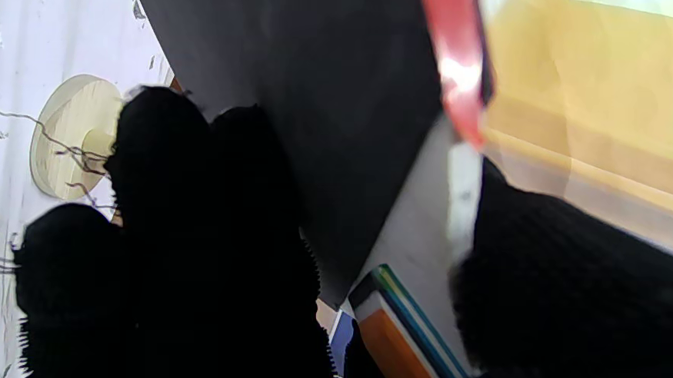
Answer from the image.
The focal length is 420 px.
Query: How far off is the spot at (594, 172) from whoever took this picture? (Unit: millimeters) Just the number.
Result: 551
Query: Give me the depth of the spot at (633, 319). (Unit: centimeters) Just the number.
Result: 5.9
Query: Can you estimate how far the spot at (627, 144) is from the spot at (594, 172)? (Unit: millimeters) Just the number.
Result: 55
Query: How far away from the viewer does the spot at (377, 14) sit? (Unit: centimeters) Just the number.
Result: 6.3
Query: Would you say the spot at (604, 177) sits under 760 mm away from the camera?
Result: yes
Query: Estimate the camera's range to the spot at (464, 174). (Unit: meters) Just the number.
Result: 0.066
